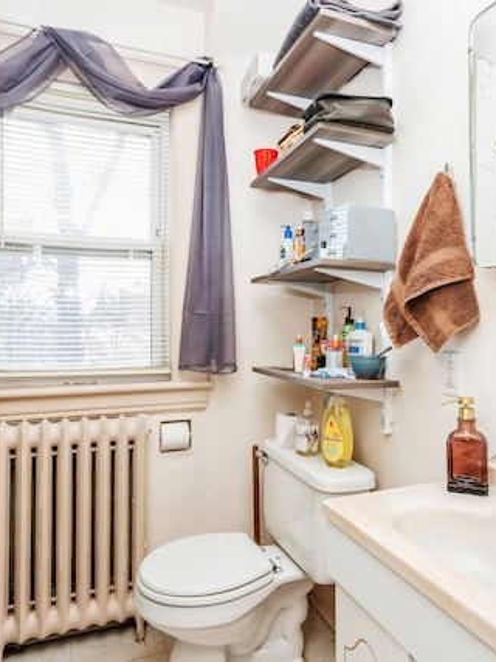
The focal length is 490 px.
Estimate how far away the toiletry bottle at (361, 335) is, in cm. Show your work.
Opposite edges: (360, 317), (360, 356)
Real span ≈ 12.3 cm
Span in the image = 356 − 317 = 39 px
Depth = focal length × real span / span in the image = 490 × 12.3 / 39 = 154.5 cm
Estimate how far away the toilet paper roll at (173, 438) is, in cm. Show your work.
Opposite edges: (175, 420), (175, 452)
Real span ≈ 12.8 cm
Span in the image = 452 − 420 = 32 px
Depth = focal length × real span / span in the image = 490 × 12.8 / 32 = 196.0 cm
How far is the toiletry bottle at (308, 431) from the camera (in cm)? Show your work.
Opposite edges: (307, 401), (307, 455)
Real span ≈ 19.1 cm
Span in the image = 455 − 401 = 54 px
Depth = focal length × real span / span in the image = 490 × 19.1 / 54 = 173.3 cm
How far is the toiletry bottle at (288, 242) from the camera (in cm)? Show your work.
Opposite edges: (287, 224), (287, 264)
Real span ≈ 14.3 cm
Span in the image = 264 − 224 = 40 px
Depth = focal length × real span / span in the image = 490 × 14.3 / 40 = 175.2 cm
